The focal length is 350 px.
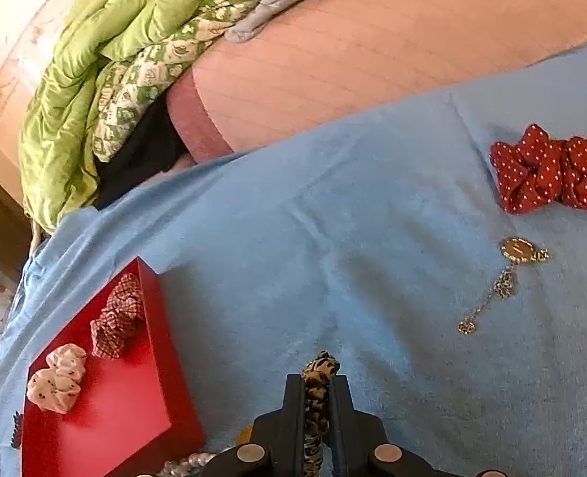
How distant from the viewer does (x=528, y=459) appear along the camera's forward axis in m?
0.109

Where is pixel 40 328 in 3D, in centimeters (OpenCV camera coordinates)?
(-42.0, 12.8, 44.6)

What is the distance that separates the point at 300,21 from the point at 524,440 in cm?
52.6

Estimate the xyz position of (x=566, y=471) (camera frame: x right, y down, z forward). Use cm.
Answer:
(12.6, 10.0, 9.3)

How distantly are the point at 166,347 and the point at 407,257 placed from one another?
20.6cm

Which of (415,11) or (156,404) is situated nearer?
(156,404)

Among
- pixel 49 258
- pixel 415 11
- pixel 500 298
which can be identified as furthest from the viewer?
pixel 49 258

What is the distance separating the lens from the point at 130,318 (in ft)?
1.054

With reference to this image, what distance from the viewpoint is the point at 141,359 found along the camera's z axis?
0.292 metres

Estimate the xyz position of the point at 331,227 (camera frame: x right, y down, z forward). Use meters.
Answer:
(0.032, -0.010, 0.295)

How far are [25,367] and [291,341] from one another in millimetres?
486

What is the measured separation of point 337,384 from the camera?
0.347ft

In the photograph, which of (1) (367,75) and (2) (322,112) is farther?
(2) (322,112)

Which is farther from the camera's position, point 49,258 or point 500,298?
point 49,258

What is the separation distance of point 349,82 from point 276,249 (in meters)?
0.289

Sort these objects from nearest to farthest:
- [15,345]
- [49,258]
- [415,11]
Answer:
1. [415,11]
2. [15,345]
3. [49,258]

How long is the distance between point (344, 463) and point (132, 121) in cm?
65.3

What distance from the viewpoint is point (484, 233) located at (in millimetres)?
213

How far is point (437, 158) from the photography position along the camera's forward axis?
294 millimetres

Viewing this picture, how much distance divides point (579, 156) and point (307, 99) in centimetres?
38.0

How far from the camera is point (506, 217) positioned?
213 millimetres

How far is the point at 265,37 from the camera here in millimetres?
453

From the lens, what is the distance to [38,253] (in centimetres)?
71.4
